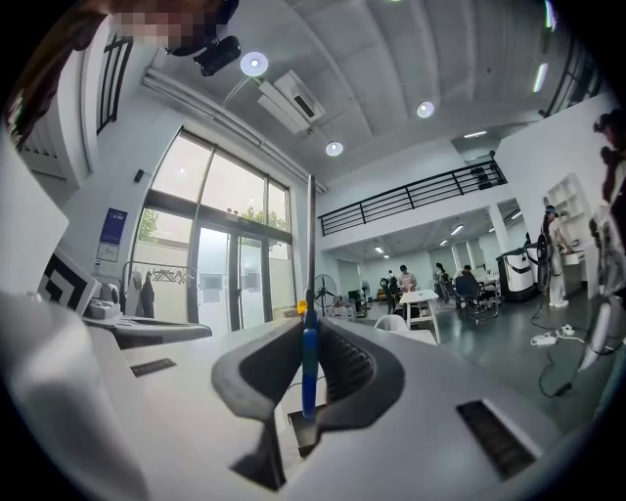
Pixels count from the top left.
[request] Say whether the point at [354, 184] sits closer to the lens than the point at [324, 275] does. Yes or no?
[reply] No
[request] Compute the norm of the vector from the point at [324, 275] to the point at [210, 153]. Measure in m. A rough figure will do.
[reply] 4.0
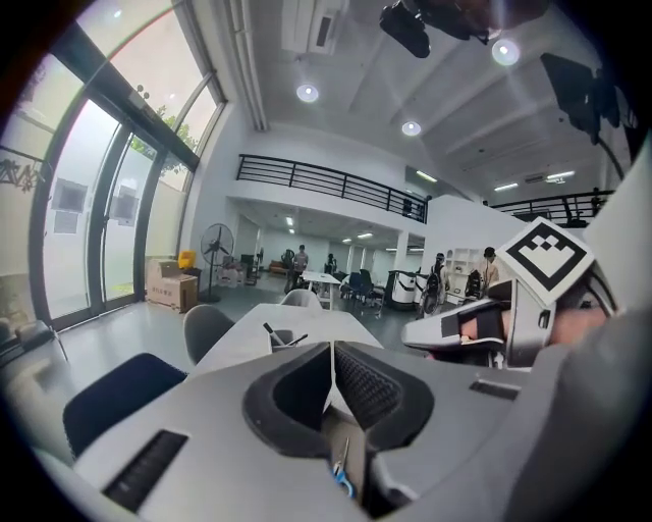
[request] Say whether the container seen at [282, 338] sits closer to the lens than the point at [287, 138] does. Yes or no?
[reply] Yes
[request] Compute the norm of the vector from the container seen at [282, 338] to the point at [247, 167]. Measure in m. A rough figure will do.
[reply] 4.7
